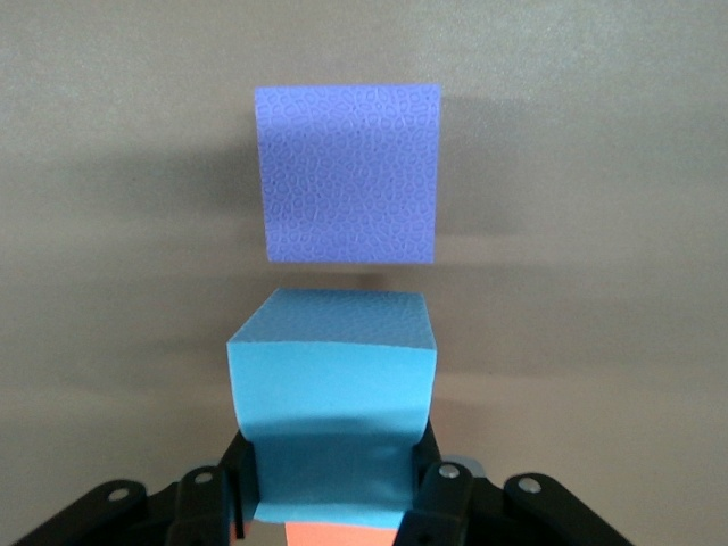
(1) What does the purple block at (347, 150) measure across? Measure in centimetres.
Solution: 5.8
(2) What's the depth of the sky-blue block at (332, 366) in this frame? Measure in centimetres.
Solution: 12.7
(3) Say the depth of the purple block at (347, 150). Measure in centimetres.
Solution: 14.0
